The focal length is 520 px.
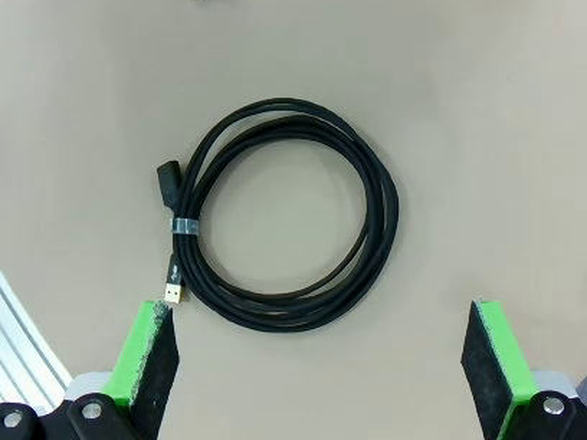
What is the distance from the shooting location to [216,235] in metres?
0.37

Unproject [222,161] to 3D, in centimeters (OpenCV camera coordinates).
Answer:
(-4.9, -4.0, 36.0)

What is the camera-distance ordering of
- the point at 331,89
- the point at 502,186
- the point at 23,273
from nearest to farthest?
the point at 502,186 → the point at 331,89 → the point at 23,273

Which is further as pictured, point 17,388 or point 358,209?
point 17,388

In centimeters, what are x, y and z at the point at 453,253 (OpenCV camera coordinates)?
(10.6, 2.3, 33.7)

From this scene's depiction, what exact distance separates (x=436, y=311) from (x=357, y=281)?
5.8 centimetres

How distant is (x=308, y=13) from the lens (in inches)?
14.86

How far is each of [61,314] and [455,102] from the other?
336mm

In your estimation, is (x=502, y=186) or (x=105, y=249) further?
(x=105, y=249)

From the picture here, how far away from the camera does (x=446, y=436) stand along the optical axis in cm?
32.1

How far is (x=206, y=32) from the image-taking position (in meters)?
0.39

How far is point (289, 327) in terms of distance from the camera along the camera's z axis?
0.34 metres

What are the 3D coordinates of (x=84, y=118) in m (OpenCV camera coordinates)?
(-0.171, -0.081, 0.399)

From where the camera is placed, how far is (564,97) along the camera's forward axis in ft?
1.10

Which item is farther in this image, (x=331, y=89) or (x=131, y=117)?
(x=131, y=117)

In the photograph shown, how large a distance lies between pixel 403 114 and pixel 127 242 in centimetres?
22.1

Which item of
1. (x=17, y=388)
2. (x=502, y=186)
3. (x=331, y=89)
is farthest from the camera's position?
(x=17, y=388)

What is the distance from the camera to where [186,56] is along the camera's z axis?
390 mm

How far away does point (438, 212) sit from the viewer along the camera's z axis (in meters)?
0.34

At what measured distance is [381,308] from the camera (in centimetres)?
34.1

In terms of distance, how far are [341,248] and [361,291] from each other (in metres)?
0.03

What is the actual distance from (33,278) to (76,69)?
17.8 centimetres

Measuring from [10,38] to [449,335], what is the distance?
45.8cm
